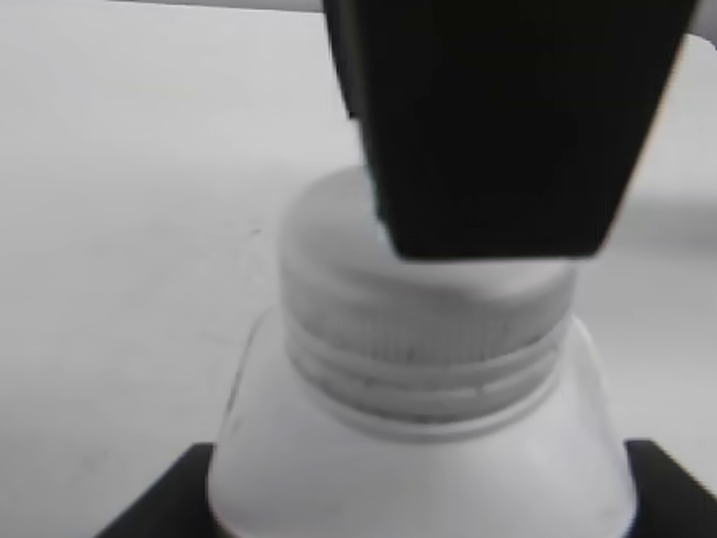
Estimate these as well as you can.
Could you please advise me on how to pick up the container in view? Grip it gently around its ridged cap or its sides, keeping it upright.
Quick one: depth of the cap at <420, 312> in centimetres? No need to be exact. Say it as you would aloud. Nine centimetres.
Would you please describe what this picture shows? A white bottle with a ridged white cap is seen close up against a pale surface, with a dark block-like part above it and dark shapes at the lower edges.
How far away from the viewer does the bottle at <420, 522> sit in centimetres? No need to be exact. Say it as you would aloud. Nine centimetres.
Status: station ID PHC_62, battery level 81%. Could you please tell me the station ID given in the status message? The station ID is PHC_62.
